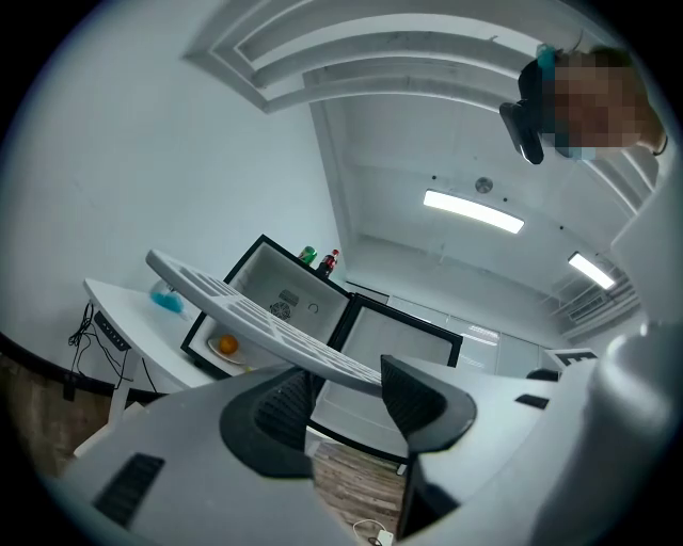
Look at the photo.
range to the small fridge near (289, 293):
27.4 inches.
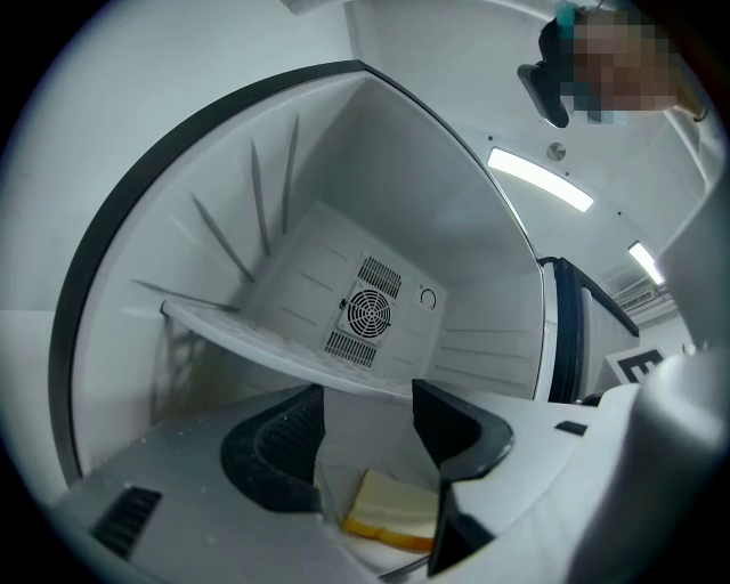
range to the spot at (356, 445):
9.5 inches.
